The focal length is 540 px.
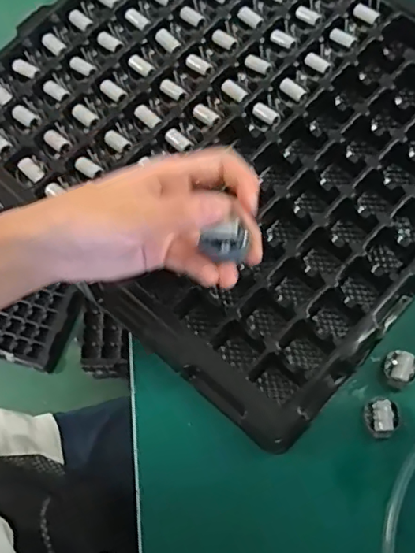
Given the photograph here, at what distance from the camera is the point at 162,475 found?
0.394 metres

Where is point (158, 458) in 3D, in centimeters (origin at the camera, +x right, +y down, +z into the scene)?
(-3.6, 13.7, 39.5)

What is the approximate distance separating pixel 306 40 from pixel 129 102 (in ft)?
0.515

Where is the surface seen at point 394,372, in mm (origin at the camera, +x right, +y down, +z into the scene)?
(133, 69, 370)

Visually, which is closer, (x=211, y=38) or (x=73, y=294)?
(x=211, y=38)

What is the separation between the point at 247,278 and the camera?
0.410 m

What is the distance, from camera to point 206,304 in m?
0.420

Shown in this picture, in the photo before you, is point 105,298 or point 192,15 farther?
point 192,15

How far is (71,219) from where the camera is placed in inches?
12.33

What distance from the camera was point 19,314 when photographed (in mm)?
1242

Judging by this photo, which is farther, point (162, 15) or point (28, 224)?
point (162, 15)

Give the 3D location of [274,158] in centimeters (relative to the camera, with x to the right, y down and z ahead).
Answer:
(5.5, -9.2, 44.4)

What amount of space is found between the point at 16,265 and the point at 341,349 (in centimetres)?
21.5

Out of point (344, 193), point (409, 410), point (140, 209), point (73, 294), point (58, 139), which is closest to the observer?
point (140, 209)

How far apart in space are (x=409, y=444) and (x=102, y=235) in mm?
251

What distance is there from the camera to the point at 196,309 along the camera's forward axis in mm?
419

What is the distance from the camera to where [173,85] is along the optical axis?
47.8cm

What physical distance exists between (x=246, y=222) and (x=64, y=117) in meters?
0.231

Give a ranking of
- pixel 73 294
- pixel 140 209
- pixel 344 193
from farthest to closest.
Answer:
pixel 73 294 > pixel 344 193 > pixel 140 209

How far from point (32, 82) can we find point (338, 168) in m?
0.266

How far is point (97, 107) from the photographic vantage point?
0.477 meters

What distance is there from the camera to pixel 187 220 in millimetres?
303

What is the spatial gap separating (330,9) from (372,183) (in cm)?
16.6
